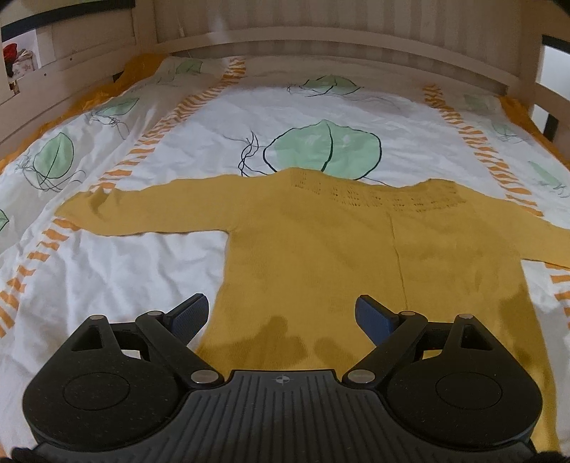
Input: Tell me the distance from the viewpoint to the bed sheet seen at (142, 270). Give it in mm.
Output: approximately 281 mm
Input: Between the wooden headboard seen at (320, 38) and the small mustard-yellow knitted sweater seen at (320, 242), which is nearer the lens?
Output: the small mustard-yellow knitted sweater
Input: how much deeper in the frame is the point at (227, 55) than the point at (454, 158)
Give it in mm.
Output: approximately 544 mm
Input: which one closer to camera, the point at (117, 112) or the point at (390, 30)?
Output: the point at (117, 112)
